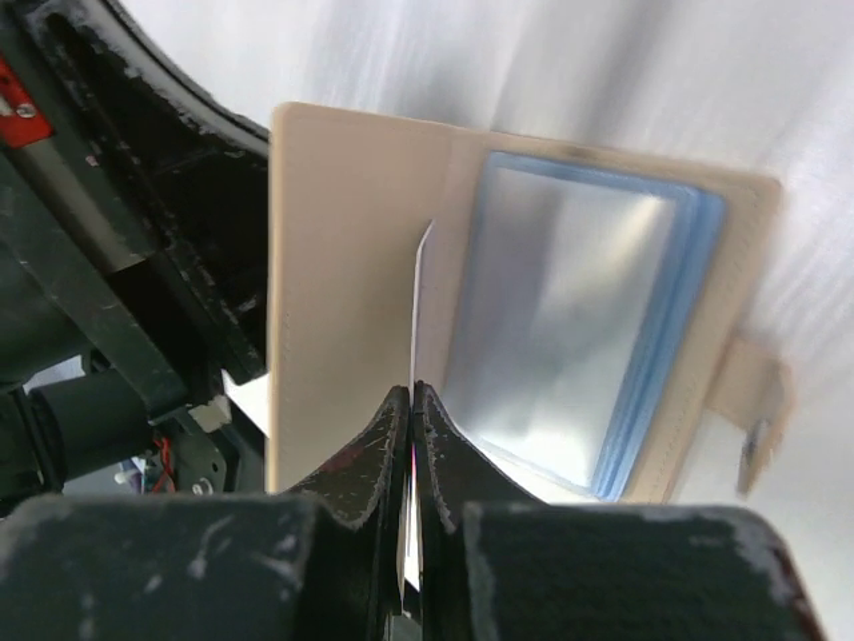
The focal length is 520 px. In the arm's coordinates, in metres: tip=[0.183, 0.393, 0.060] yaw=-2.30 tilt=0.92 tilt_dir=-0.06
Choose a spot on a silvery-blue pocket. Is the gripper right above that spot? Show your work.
Silvery-blue pocket: at (574, 335)
Spot straight below the gripper: (493, 364)
Error right in the picture ≈ 0.028 m
Error up in the picture ≈ 0.013 m
Picture right, in the arm's axes = (cos(yaw), sin(yaw)) = (cos(-2.30), sin(-2.30)) = (-0.666, -0.746)
Picture up, in the arm's axes = (-sin(yaw), cos(yaw)) = (0.746, -0.666)
Move = error right × picture right + error up × picture up = 0.028 × (-0.666, -0.746) + 0.013 × (0.746, -0.666) = (-0.009, -0.030) m
Target = tip + move = (0.183, 0.393) + (-0.009, -0.030) = (0.174, 0.363) m
Distance to move = √((-0.009)² + (-0.030)²) = 0.031 m
Lined up (within 0.02 m)? 0.031 ≥ 0.02, so no
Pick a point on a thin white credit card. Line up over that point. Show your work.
Thin white credit card: at (416, 301)
Spot straight below the gripper: (493, 364)
Error right in the picture ≈ -0.012 m
Error up in the picture ≈ 0.024 m
Picture right, in the arm's axes = (cos(yaw), sin(yaw)) = (cos(-2.30), sin(-2.30)) = (-0.666, -0.746)
Picture up, in the arm's axes = (-sin(yaw), cos(yaw)) = (0.746, -0.666)
Move = error right × picture right + error up × picture up = -0.012 × (-0.666, -0.746) + 0.024 × (0.746, -0.666) = (0.026, -0.007) m
Target = tip + move = (0.183, 0.393) + (0.026, -0.007) = (0.209, 0.386) m
Distance to move = √(0.026² + (-0.007)²) = 0.027 m
Lined up to begin with (within 0.02 m)? 0.027 ≥ 0.02, so no
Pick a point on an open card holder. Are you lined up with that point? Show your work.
Open card holder: at (354, 267)
Spot straight below the gripper: (493, 364)
Error right in the picture ≈ -0.011 m
Error up in the picture ≈ 0.036 m
Picture right, in the arm's axes = (cos(yaw), sin(yaw)) = (cos(-2.30), sin(-2.30)) = (-0.666, -0.746)
Picture up, in the arm's axes = (-sin(yaw), cos(yaw)) = (0.746, -0.666)
Move = error right × picture right + error up × picture up = -0.011 × (-0.666, -0.746) + 0.036 × (0.746, -0.666) = (0.034, -0.016) m
Target = tip + move = (0.183, 0.393) + (0.034, -0.016) = (0.217, 0.377) m
Distance to move = √(0.034² + (-0.016)²) = 0.038 m
Lined up (within 0.02 m)? 0.038 ≥ 0.02, so no
